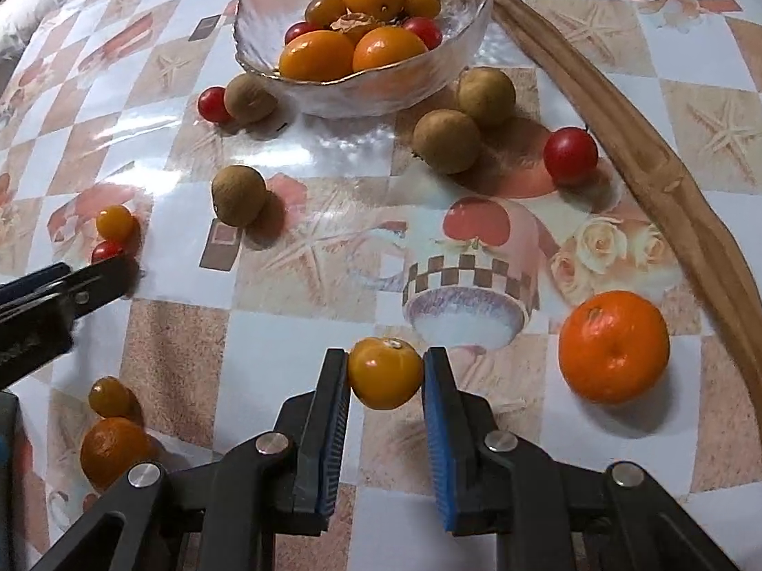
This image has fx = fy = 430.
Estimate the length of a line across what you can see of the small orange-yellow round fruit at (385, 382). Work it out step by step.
Actual size ≈ 2.1 cm
Endpoints: (385, 337), (385, 410)
Apparent size = 410 - 337 = 73 px
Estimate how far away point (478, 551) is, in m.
0.126
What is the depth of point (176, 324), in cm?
18.2
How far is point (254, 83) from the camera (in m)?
0.189
